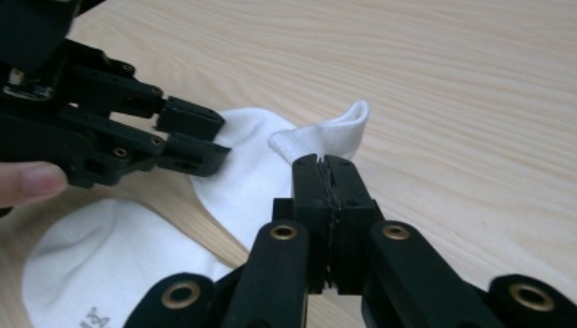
(1) Checking: how far is the surface at (303, 163) from my camera right now? [cm]
Solution: 9.7
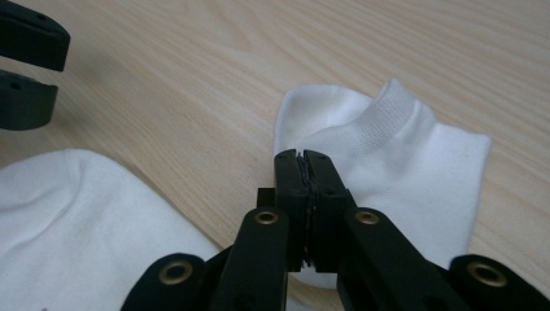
(2) Checking: how far is the surface at (289, 139) from my camera right now? [cm]
Solution: 11.6
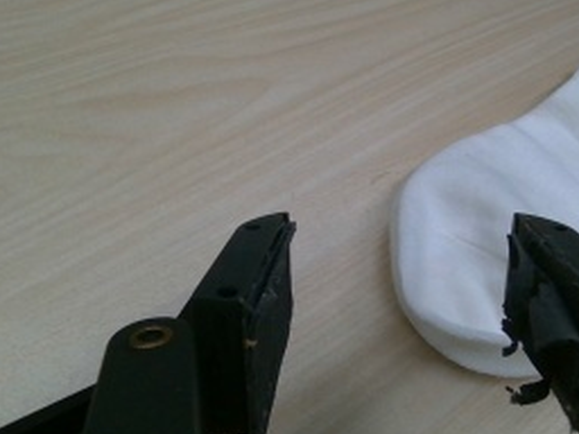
(3) Checking: how far is the surface at (566, 96) from my camera right now? [cm]
Solution: 18.6
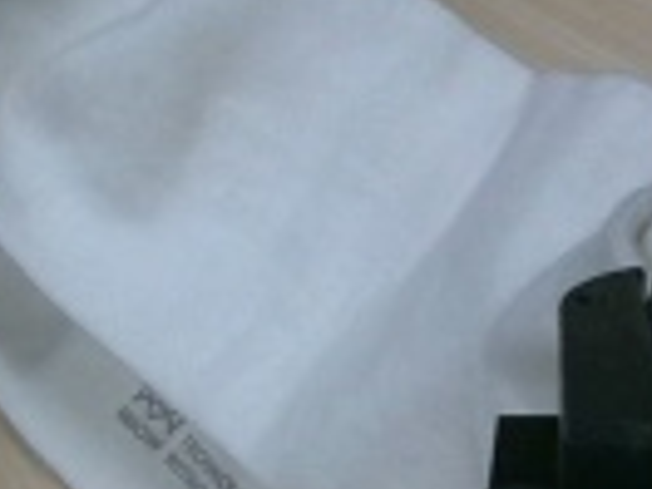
(4) Checking: how far is the surface at (195, 308) from my camera right now? [cm]
Solution: 18.7
